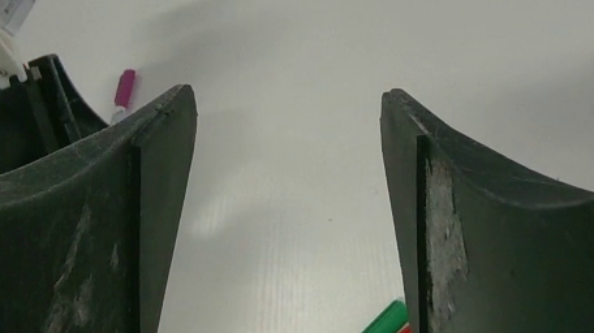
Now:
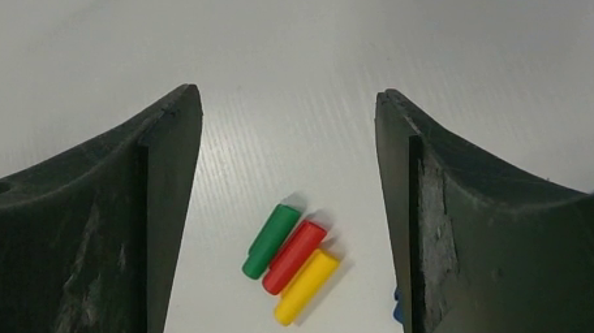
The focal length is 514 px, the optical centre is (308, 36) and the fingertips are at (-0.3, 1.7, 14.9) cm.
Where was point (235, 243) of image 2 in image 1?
[348, 326]
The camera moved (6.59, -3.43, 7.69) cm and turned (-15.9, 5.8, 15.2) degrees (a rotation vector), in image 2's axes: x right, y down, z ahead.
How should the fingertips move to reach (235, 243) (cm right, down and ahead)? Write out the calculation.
Same point in image 1: (348, 326)
Lens distortion: small
Without the rotation = (348, 326) rotated by (15.9, -5.8, -15.2) degrees = (344, 148)
Disparity in x = 344 - 235 = 109 px
Pixels from centre = 344 - 308 = 36 px
Depth = (focal length * move right - pixels from centre * move ahead) / disparity = (514 * 6.59 - 36 * 7.69) / 109 = (3387.26 - 276.84) / 109 = 3110.42 / 109 = 28.5 cm
Right of the camera = (x - centre x) * depth / focal length = (235 - 308) * 28.5 / 514 = -4.0 cm
Down from the camera = (y - centre y) * depth / focal length = (243 - 36) * 28.5 / 514 = 11.5 cm
Offset = (right, down, depth) - fingertips = (-4.0, 11.5, 28.5) - (-0.3, 1.7, 14.9) = (-3.7, 9.8, 13.6) cm
Between the fingers? no
